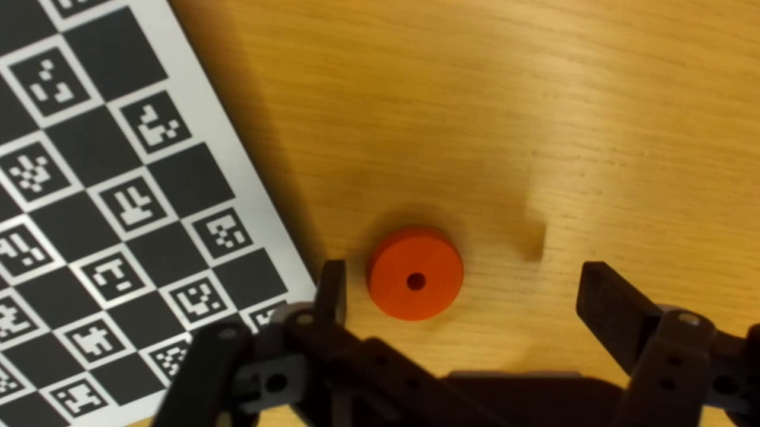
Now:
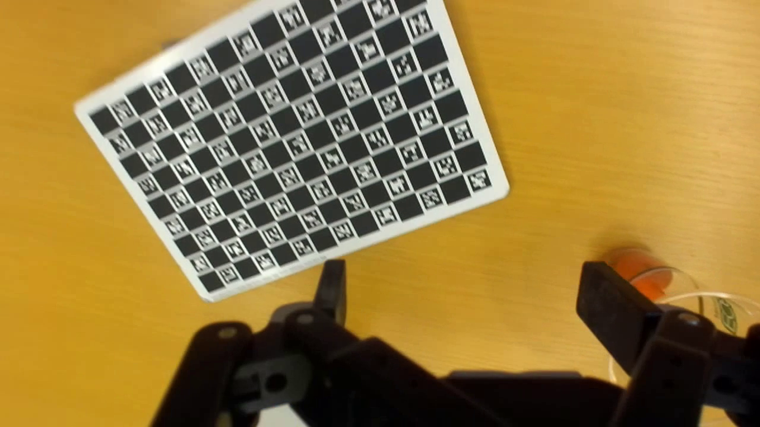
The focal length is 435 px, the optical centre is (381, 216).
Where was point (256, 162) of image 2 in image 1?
out of view
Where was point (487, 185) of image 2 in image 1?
hidden
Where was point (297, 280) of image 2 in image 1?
out of view
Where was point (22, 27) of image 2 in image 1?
out of view
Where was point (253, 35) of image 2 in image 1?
out of view
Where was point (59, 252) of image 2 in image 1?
out of view
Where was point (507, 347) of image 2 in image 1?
out of view
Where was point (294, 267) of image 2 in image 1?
out of view
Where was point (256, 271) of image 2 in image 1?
out of view
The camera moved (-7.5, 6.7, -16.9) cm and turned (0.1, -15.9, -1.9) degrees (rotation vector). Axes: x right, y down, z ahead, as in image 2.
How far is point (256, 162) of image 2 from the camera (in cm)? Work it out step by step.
Match in image 1: out of view, so can't triangulate
Estimated depth ≈ 35.7 cm
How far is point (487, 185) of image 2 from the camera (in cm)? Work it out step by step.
Match in image 1: hidden, so can't triangulate
Estimated depth ≈ 34.0 cm
